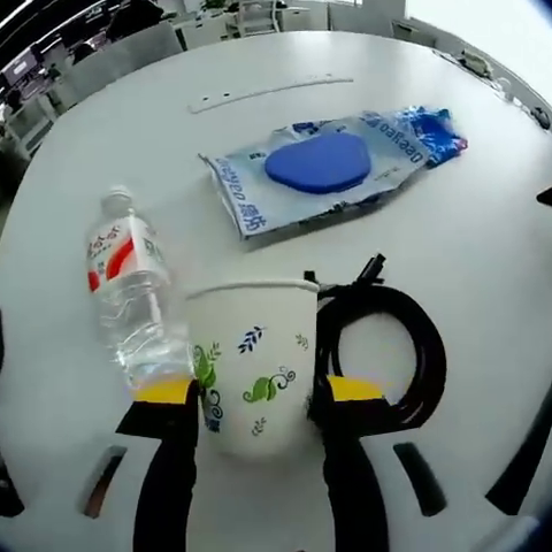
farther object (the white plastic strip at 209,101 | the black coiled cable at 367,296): the white plastic strip
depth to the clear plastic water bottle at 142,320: 5.0 in
